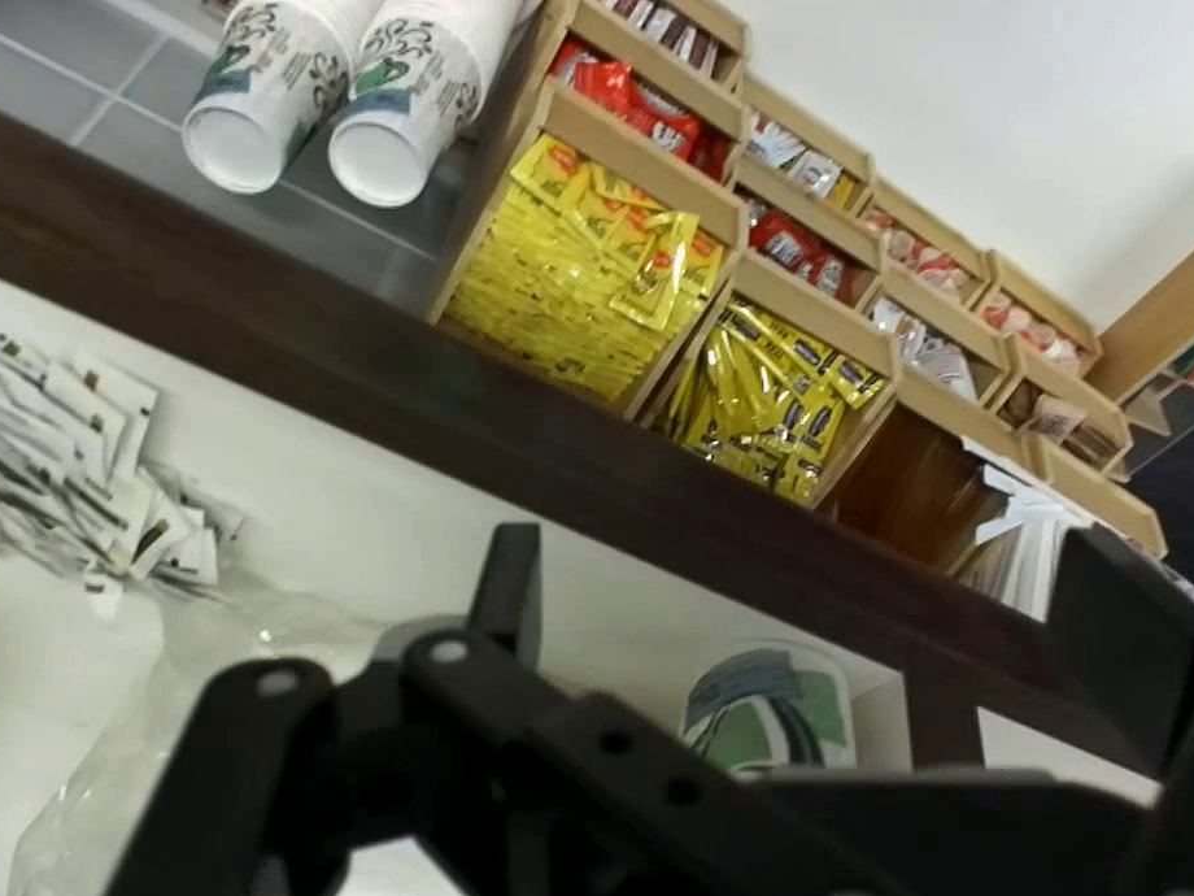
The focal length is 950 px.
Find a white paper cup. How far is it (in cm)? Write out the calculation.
Pixel: (418, 92)
Opposite edges: (352, 96), (455, 132)
Size in the image = sqrt((455 - 352)^2 + (132 - 96)^2) = 109 px
Physical size: about 6.6 cm
Depth = focal length * physical size / size in the image = 950 * 6.6 / 109 = 57.5 cm
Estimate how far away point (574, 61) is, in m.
0.675
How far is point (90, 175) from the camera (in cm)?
27.4
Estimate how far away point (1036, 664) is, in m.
0.409
